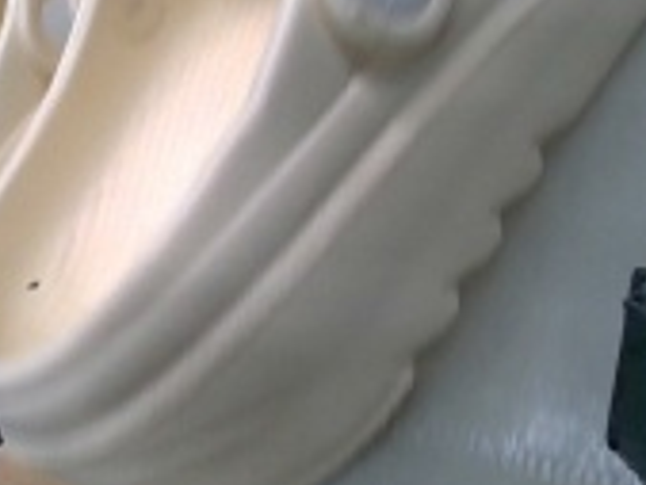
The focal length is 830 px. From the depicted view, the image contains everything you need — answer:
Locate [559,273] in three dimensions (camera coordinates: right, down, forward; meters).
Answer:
(0.041, 0.006, 0.153)

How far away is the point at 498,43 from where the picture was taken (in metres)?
0.14

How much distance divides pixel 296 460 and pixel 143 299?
3.9cm

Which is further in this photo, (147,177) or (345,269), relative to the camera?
(147,177)

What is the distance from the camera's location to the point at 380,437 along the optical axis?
5.78 inches

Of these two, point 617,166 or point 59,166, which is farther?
point 59,166

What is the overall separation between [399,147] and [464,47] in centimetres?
2.2

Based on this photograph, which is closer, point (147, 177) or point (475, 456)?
point (475, 456)

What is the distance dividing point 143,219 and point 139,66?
3.8 centimetres

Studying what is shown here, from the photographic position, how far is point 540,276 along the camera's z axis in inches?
6.10

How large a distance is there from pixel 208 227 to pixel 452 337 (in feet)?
0.18

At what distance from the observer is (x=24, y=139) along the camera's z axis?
178 millimetres

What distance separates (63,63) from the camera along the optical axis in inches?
7.14

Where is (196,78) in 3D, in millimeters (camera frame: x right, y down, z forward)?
(-29, -38, 191)

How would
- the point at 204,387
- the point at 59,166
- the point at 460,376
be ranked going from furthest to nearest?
1. the point at 59,166
2. the point at 460,376
3. the point at 204,387

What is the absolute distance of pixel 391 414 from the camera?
0.15m

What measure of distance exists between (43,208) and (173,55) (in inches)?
1.85

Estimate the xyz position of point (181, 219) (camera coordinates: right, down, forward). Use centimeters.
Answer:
(-2.1, -0.3, 12.3)

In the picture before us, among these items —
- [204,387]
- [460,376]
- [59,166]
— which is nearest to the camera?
[204,387]

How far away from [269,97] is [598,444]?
0.238ft

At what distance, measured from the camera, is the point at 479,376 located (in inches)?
5.81

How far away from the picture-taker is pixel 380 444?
0.15 m

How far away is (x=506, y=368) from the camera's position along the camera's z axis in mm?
146
